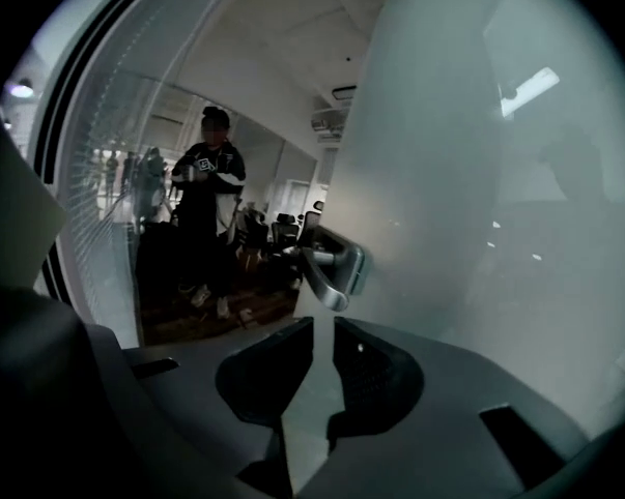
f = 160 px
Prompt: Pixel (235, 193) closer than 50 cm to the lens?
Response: Nope

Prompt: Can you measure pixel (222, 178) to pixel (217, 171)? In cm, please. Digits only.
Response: 5.2

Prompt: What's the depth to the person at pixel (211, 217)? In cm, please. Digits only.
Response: 85.5

